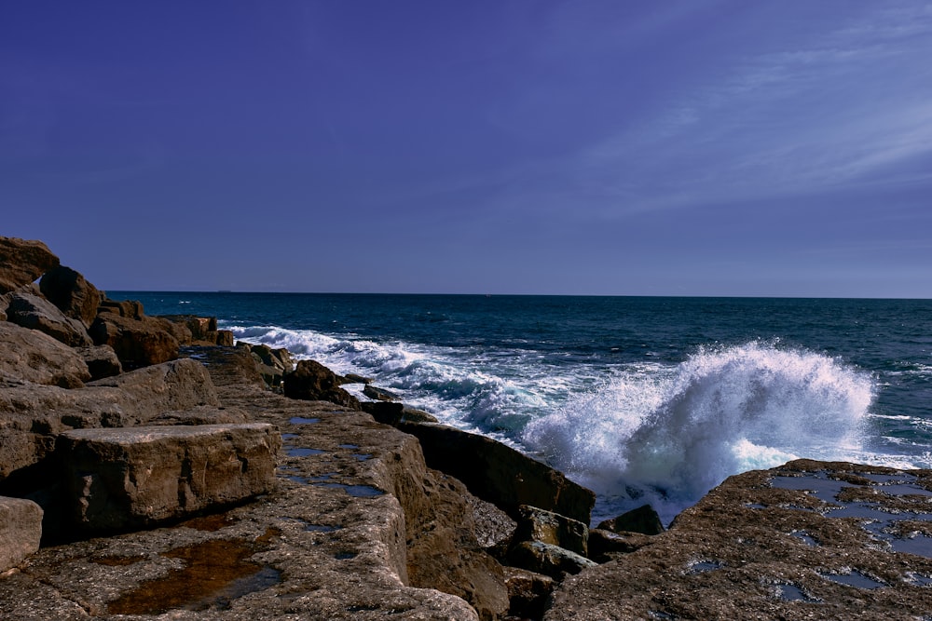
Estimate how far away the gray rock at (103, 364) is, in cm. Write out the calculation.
Opposite edges: (93, 345), (108, 377)
Actual size ≈ 29.1 cm
Size in the image = √((108 − 93)² + (377 − 345)²) = 35 px
Focal length ≈ 620 px
Distance = focal length × actual size / size in the image = 620 × 29.1 / 35 = 515.5 cm
